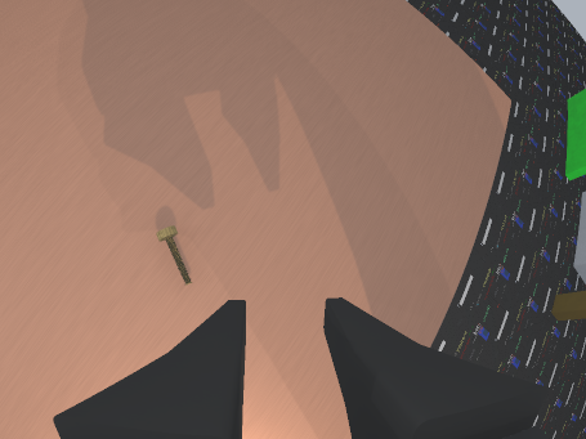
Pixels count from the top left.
Q: Where along the depth axis is the bolt at x=174, y=250, counting from the camera (centimetres)? Digits only.
A: 15.4
Q: Of point x=238, y=17 and point x=120, y=304, which one is farther from the camera?
A: point x=238, y=17
Q: I want to know how far point x=320, y=353 is from the camera. I need it in centimetres. Digits only.
A: 17.3
Q: I want to know how far point x=99, y=157 is from the camera. I need it in centimetres. Digits only.
A: 15.7
Q: From the camera, how far is point x=388, y=316 (centimetres)? Digits only.
A: 19.1
